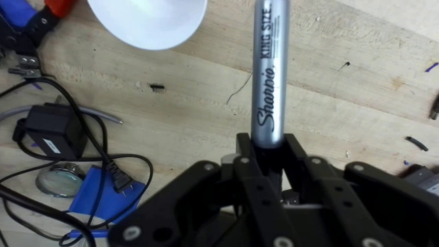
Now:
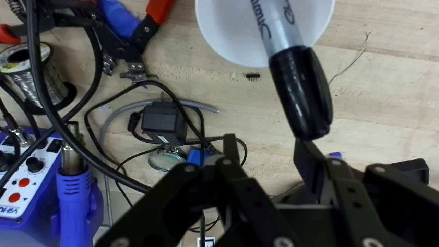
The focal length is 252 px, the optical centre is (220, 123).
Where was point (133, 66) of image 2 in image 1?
[24, 59]
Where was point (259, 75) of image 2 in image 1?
[163, 87]
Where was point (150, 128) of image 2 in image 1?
[34, 128]
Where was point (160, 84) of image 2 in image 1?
[56, 84]
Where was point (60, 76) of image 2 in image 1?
out of view
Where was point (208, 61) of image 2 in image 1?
[111, 66]
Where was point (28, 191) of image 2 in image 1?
out of view
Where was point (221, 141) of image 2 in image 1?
[126, 158]
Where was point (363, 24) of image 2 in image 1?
[249, 48]
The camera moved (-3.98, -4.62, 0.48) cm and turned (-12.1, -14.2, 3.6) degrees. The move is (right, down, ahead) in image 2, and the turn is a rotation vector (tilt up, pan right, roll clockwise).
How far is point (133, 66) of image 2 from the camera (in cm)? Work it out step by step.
Same point in image 1: (24, 59)
Lens distortion: small
Without the rotation = (24, 59) rotated by (12.1, 14.2, -3.6) degrees = (96, 23)
Disparity in y = 23 - 66 = -43 px
Pixels from centre = 23 - 123 = -100 px
Depth = (focal length * move down - pixels from centre * move ahead) / disparity = (252 * (-4.62) - (-100) * 0.48) / (-43) = (-1164.24 - (-48)) / (-43) = -1116.24 / (-43) = 26.0 cm
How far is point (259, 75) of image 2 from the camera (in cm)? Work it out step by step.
Same point in image 1: (163, 87)
Lens distortion: small
Without the rotation = (163, 87) rotated by (12.1, 14.2, -3.6) degrees = (221, 34)
Disparity in y = 34 - 75 = -41 px
Pixels from centre = 34 - 123 = -89 px
Depth = (focal length * move down - pixels from centre * move ahead) / disparity = (252 * (-4.62) - (-89) * 0.48) / (-41) = (-1164.24 - (-42.72)) / (-41) = -1121.52 / (-41) = 27.4 cm
